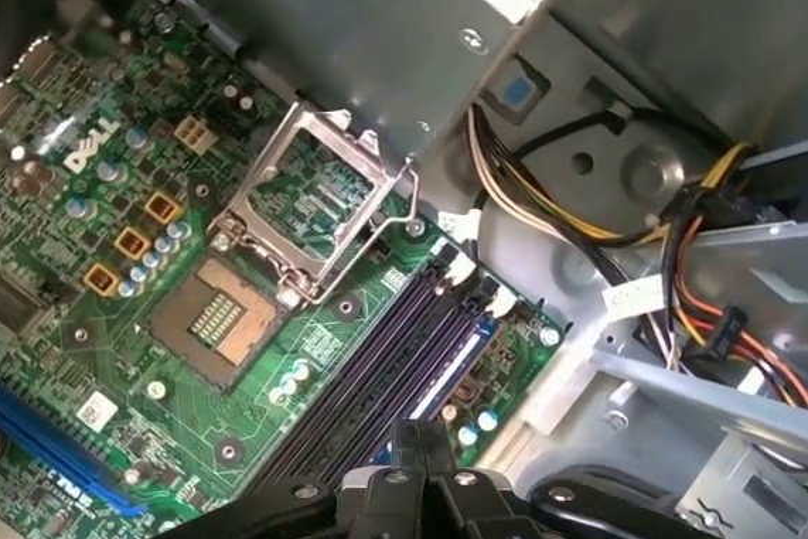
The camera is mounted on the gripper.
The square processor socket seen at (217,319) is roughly 0.040 metres across.
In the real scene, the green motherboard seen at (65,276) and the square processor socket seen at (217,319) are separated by 0.062 metres, point to point.
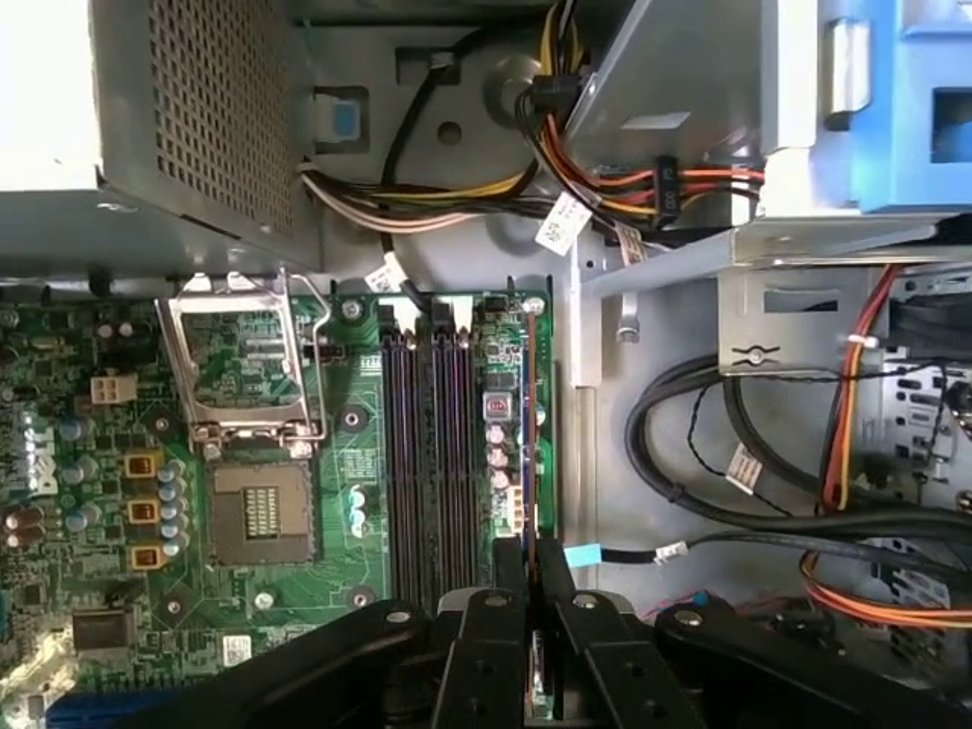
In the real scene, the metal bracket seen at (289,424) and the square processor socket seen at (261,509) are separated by 0.038 metres, point to point.
